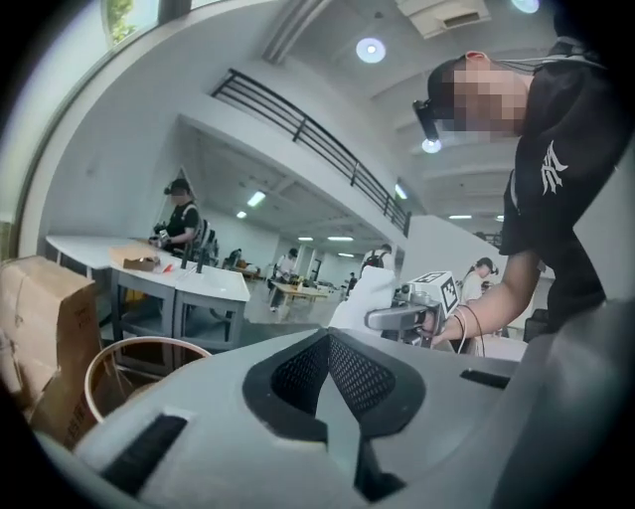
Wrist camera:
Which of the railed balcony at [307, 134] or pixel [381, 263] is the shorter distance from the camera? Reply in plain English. Of the two, the railed balcony at [307, 134] and pixel [381, 263], the one nearest the camera is pixel [381, 263].
